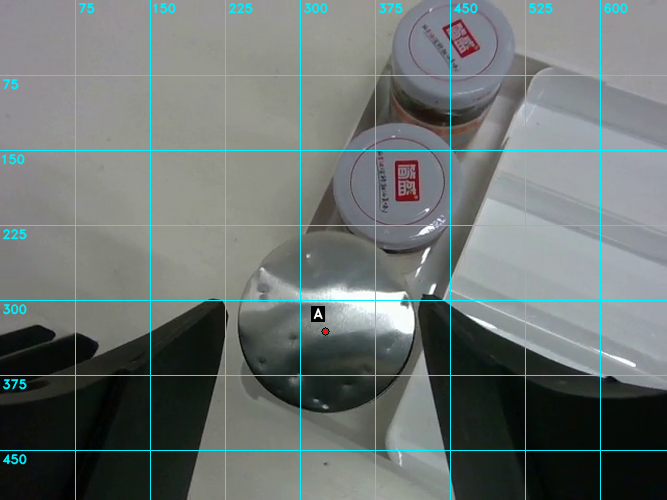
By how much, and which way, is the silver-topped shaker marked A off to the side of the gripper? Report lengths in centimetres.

0.2cm to the right or so.

